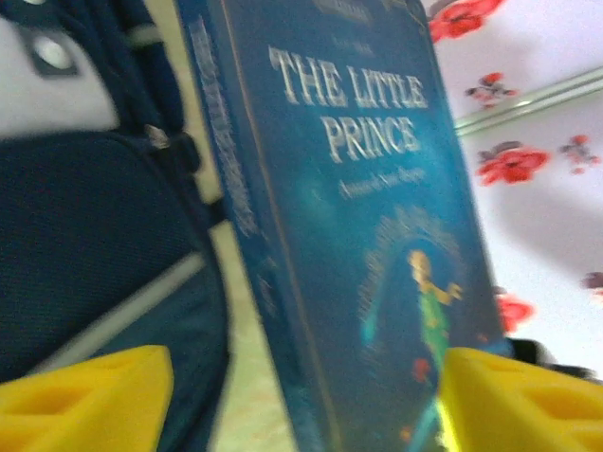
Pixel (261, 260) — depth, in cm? 9.8 cm or so.
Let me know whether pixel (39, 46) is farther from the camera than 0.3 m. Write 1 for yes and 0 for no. 0
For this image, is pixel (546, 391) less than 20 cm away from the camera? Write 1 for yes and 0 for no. 1
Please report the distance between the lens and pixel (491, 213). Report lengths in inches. Depth: 27.8 in.
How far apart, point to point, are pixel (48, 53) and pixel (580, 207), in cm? 74.4 cm or so.
